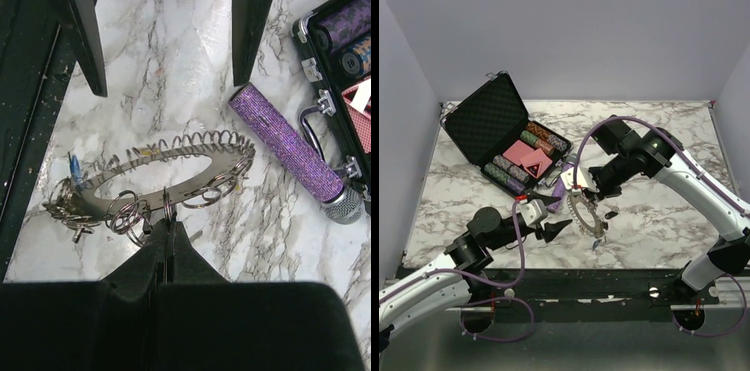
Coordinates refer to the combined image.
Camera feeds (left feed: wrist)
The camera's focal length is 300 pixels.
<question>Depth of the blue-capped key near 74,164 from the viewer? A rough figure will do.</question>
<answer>37 cm.</answer>
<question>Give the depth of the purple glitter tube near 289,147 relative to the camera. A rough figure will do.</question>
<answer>37 cm.</answer>
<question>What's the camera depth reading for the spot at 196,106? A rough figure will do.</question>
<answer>38 cm.</answer>
